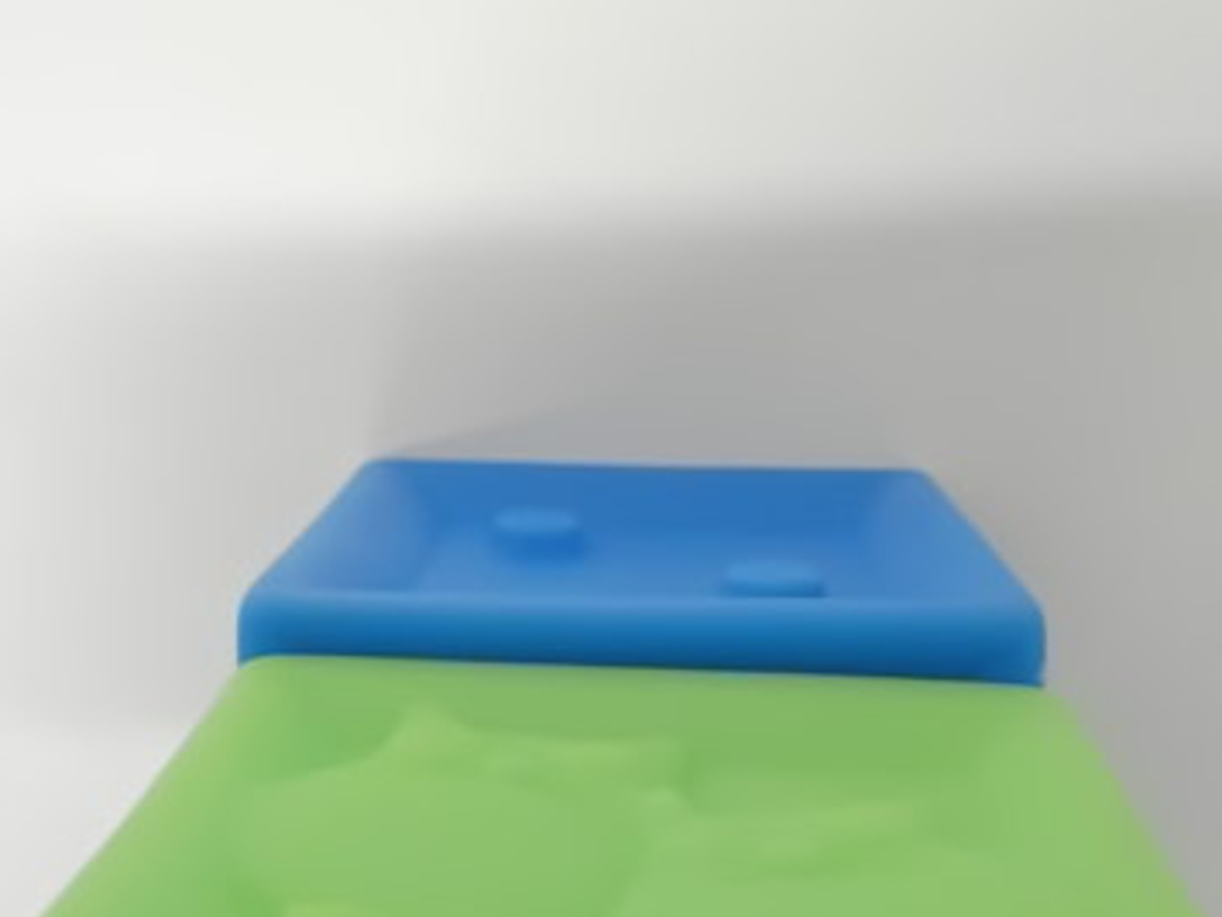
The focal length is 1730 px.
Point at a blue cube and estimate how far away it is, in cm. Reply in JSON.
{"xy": [520, 564], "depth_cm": 12.7}
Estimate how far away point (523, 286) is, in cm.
15.8
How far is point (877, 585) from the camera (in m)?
0.120
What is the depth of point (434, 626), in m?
0.114
